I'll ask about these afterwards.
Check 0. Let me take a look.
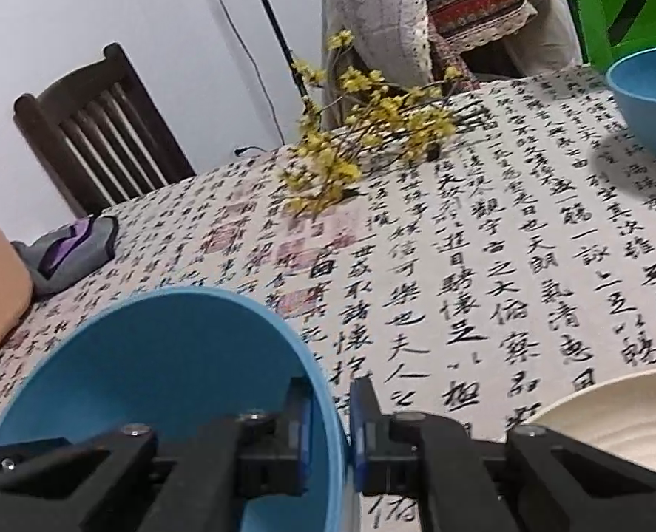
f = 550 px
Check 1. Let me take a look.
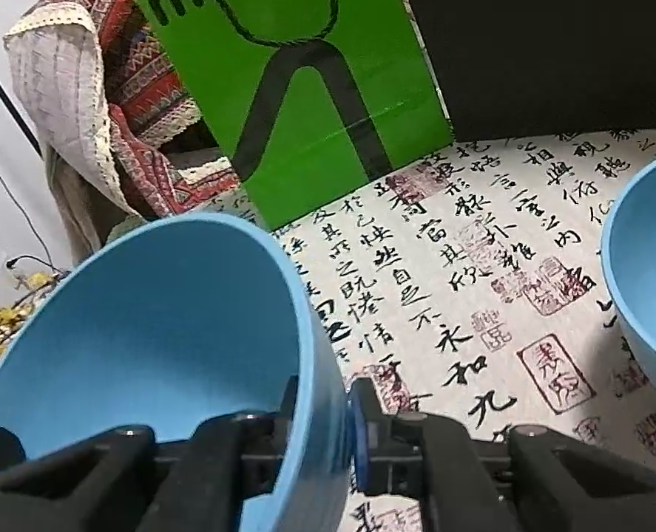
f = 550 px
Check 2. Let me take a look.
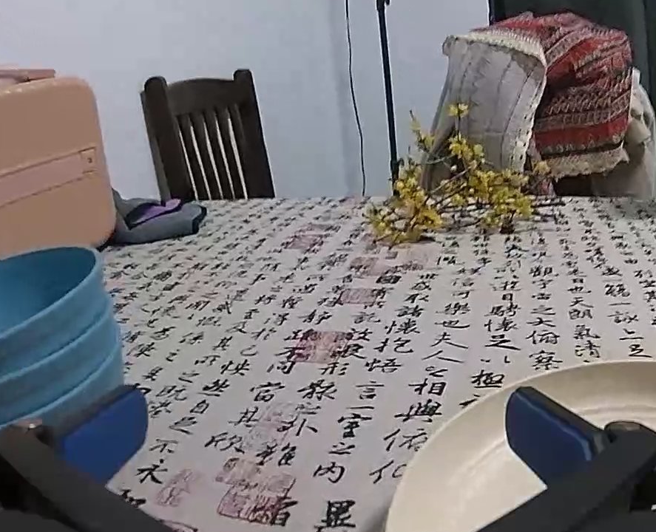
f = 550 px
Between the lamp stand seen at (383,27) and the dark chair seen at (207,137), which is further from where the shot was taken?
the lamp stand
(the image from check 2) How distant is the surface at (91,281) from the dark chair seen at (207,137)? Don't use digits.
forty-one inches
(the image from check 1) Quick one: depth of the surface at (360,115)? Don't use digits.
seventeen inches
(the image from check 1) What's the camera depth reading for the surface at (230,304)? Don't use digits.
seven inches
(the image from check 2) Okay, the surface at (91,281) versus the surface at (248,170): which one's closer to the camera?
the surface at (91,281)
